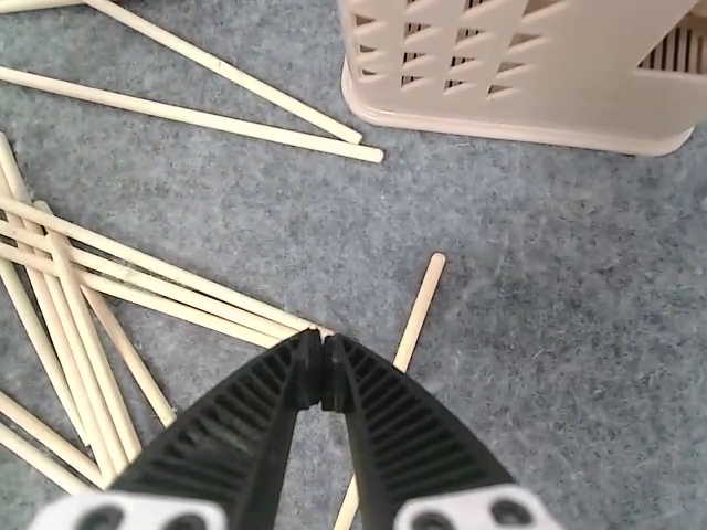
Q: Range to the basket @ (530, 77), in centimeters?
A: About 16.4 centimeters from the camera.
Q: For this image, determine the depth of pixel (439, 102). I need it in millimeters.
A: Depth: 190 millimeters.
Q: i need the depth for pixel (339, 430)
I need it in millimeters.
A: Looks like 196 millimeters.
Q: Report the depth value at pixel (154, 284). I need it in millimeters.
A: It's about 204 millimeters away.
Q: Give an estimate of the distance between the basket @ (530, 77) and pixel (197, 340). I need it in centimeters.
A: The distance is about 15.9 centimeters.
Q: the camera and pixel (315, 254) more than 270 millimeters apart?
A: No
